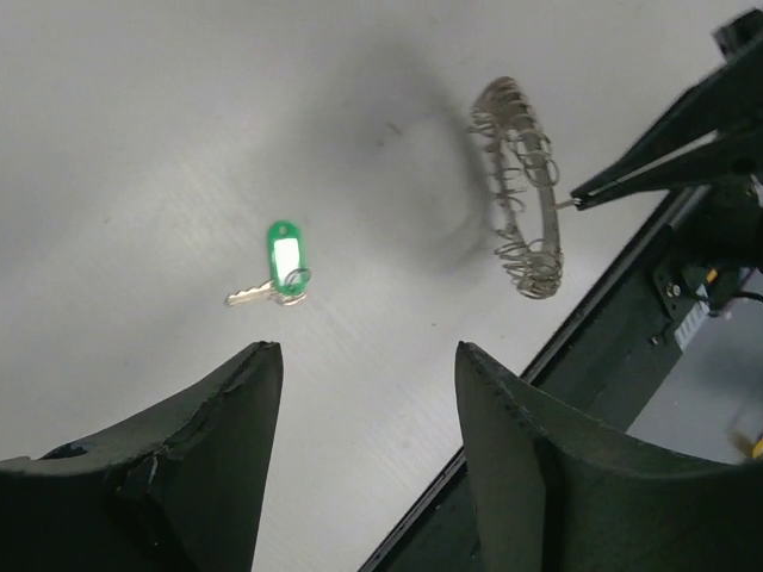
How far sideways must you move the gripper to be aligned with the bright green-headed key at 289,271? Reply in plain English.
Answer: Relative to the jaws, the side-to-side position of the bright green-headed key at 289,271 is 0.054 m left.
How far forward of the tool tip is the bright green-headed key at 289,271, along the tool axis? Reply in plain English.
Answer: The along-axis distance from the fingertips to the bright green-headed key at 289,271 works out to 0.150 m.
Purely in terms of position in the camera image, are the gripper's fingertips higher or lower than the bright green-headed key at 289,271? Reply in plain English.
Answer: In the camera image, the gripper's fingertips appear lower than the bright green-headed key at 289,271.
